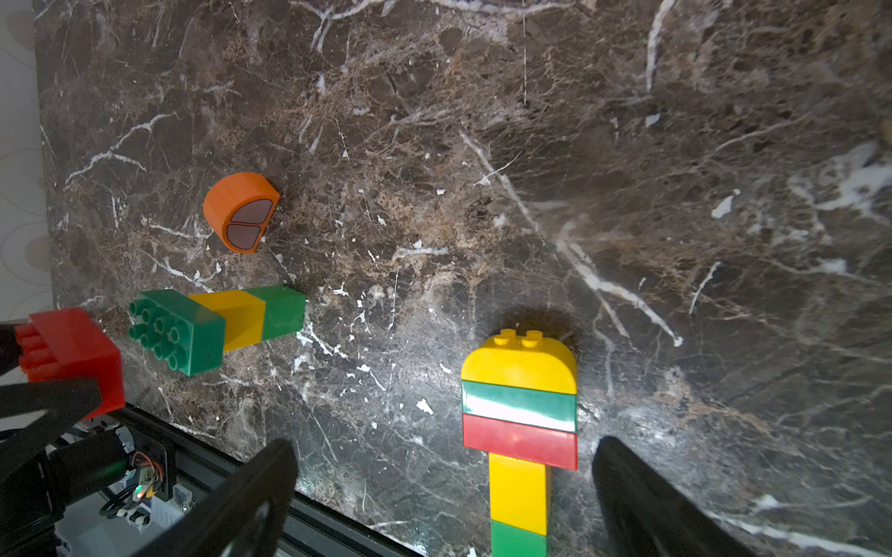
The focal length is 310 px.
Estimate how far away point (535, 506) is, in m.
0.173
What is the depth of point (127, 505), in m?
0.418
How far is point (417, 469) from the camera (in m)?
0.242
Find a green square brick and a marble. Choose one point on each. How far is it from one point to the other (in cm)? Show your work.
Green square brick: pixel (286, 302), depth ~ 25.6 cm
Marble: pixel (611, 175), depth ~ 17.5 cm
Gap across the image ~ 23.4 cm
Depth gap = 25.6 - 17.5 = 8.1 cm
Total distance = sqrt(gap across the image**2 + depth gap**2) = sqrt(23.4**2 + 8.1**2) = 24.8 cm
